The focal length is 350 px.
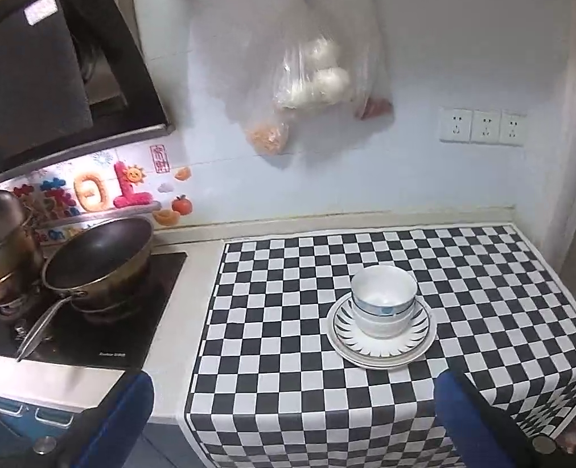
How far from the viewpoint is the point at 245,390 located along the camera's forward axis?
1.831ft

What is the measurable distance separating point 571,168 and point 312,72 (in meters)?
0.688

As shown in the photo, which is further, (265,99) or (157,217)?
(157,217)

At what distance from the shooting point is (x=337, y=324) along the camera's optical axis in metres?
0.622

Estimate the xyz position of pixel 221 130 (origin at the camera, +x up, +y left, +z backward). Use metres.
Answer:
(0.256, 0.162, -0.825)

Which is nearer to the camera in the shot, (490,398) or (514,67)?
(490,398)

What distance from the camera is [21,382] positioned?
1.881 feet

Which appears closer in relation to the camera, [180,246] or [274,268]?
[274,268]

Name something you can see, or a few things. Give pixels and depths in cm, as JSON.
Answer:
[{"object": "checked cloth", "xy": [289, 292], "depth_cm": 76.6}, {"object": "stove", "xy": [130, 320], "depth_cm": 72.5}]

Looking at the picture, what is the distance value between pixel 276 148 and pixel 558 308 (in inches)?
30.00

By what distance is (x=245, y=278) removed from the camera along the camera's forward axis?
822 mm

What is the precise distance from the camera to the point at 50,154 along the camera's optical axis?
2.360 feet

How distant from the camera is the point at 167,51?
70.9cm

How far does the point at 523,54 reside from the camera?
0.658 m

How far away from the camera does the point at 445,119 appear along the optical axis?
0.784m

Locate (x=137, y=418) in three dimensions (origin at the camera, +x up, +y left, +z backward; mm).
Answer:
(-58, 49, -93)

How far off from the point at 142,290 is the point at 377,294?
1.718 ft

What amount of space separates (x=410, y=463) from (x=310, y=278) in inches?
19.06
